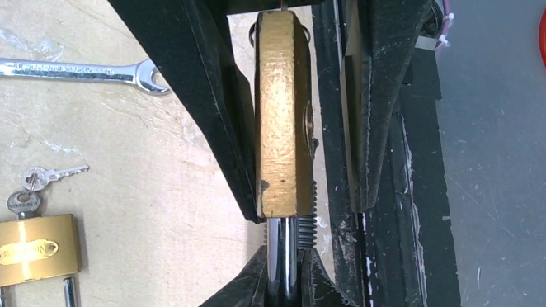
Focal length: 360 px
(1) If the gripper stays put, does the brass padlock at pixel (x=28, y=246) need to shift left to align with it?
[A] No [B] Yes
Solution: [A]
(2) Ignoring left and right, is the small key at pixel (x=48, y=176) up or down from the brass padlock in the picture?
[A] up [B] down
Solution: [A]
(3) How should the gripper move sideways to get away from the small key: to the left or to the right?
[A] left [B] right
Solution: [B]
